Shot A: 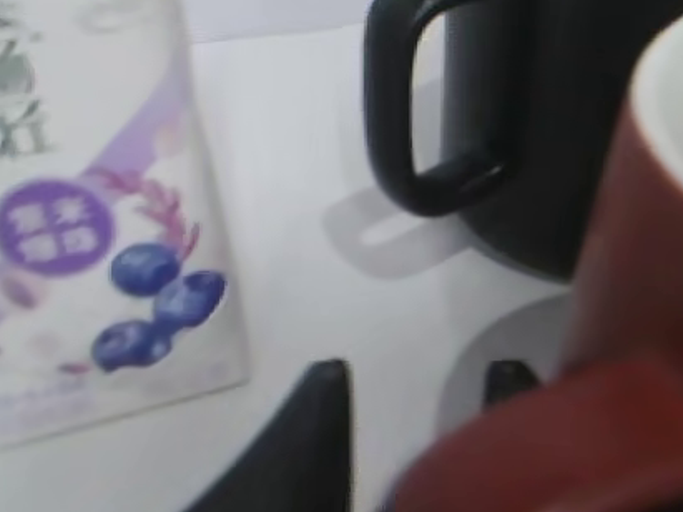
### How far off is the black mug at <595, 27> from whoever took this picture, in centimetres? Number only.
15.3

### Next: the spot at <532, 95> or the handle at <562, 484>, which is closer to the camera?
handle at <562, 484>

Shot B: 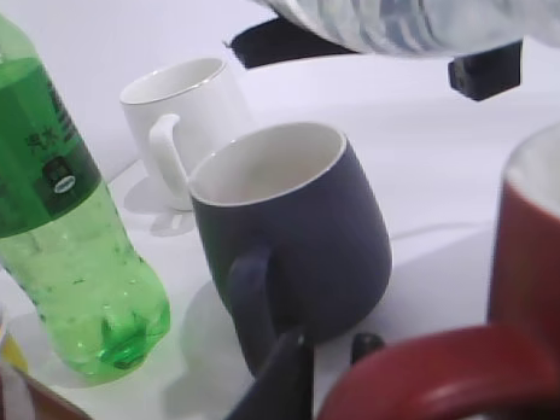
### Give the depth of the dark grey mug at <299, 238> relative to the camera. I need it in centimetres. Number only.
25.0

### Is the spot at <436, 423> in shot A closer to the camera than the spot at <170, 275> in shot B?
yes

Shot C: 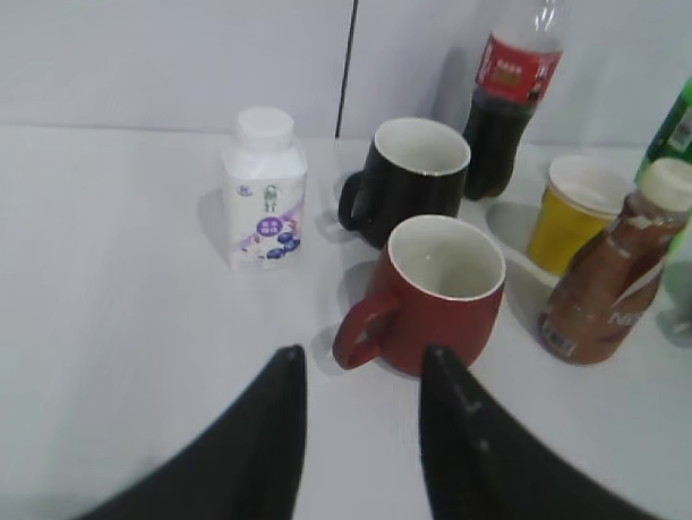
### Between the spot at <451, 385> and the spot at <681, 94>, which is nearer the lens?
spot at <451, 385>

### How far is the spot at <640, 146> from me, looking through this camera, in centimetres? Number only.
66.8

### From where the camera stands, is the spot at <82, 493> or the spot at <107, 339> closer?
spot at <82, 493>

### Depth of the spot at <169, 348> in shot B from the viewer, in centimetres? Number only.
31.5

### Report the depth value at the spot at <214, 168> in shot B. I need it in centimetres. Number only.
30.0

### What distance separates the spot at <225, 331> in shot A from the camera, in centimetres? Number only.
16.6

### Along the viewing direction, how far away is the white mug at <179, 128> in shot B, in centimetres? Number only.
41.0

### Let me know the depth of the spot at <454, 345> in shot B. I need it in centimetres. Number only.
7.1

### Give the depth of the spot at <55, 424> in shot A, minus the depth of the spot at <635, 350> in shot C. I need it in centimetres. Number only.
-26.3

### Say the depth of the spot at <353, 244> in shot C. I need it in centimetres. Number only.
47.6

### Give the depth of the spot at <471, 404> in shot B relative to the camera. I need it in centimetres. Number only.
6.7

